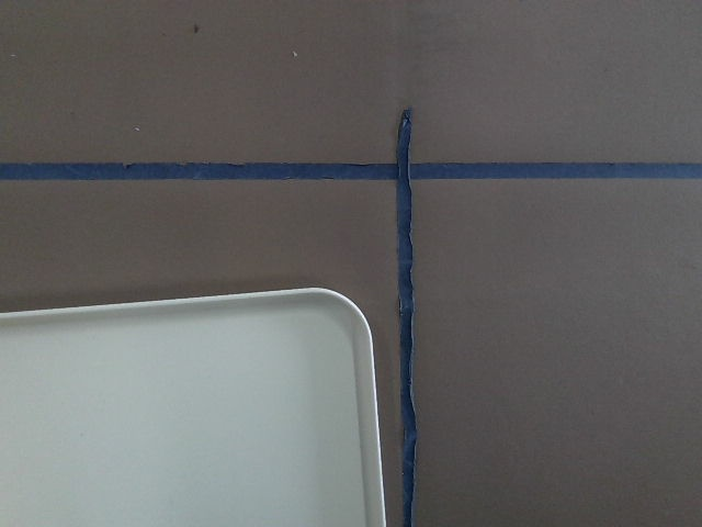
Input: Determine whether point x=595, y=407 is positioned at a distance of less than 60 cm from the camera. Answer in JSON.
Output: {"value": true}
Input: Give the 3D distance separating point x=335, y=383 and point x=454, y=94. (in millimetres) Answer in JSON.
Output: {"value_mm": 195}
